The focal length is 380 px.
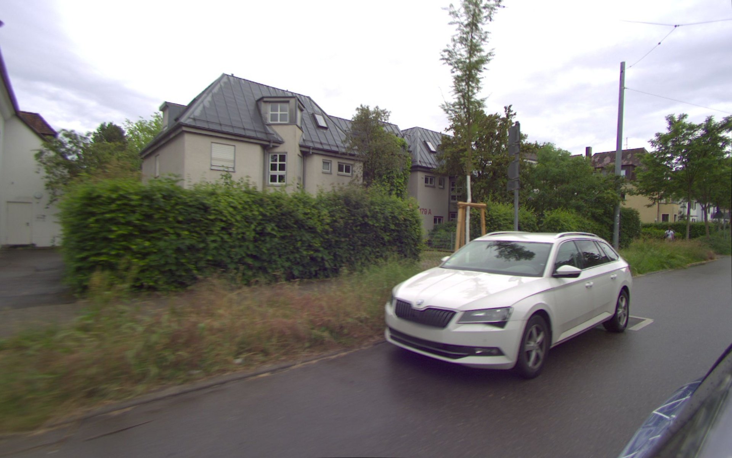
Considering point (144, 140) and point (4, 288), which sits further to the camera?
point (144, 140)

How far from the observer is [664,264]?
50.3 ft

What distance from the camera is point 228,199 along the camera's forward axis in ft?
26.8

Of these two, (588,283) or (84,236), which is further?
(84,236)

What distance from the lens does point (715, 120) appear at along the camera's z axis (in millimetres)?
20990

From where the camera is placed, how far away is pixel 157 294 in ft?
23.6

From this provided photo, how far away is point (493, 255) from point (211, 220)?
18.1 ft

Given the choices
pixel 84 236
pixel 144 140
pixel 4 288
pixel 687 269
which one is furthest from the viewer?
pixel 144 140

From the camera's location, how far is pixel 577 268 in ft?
14.3

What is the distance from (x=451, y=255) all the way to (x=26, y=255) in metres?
16.2

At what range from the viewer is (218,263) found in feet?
26.0

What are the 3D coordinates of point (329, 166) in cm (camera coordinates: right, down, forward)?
(-191, -337, 2275)

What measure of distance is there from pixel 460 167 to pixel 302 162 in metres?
11.6

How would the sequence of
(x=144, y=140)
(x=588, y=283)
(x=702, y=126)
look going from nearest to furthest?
(x=588, y=283), (x=702, y=126), (x=144, y=140)

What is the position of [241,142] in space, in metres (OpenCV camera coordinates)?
(-6.04, -3.99, 19.16)

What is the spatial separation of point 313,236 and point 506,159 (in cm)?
1717

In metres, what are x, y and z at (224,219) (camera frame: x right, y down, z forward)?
(-2.86, -0.11, 7.92)

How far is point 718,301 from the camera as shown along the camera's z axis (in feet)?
26.2

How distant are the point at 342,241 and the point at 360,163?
577 inches

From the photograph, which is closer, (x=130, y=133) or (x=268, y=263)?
(x=268, y=263)

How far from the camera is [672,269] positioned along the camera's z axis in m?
14.8

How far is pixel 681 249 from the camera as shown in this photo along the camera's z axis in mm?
18222

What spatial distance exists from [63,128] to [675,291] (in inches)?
978
